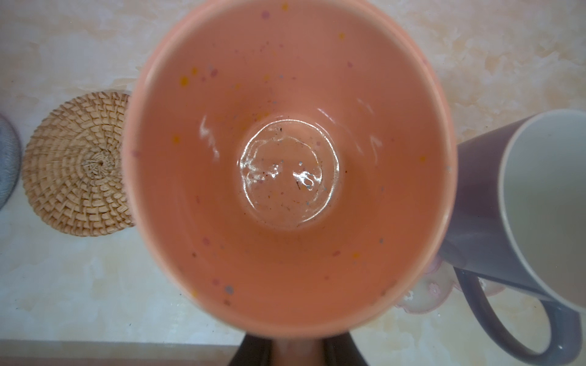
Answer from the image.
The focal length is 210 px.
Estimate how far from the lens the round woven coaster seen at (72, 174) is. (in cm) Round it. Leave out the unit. 16
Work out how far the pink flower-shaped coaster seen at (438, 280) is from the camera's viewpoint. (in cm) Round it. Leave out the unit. 17
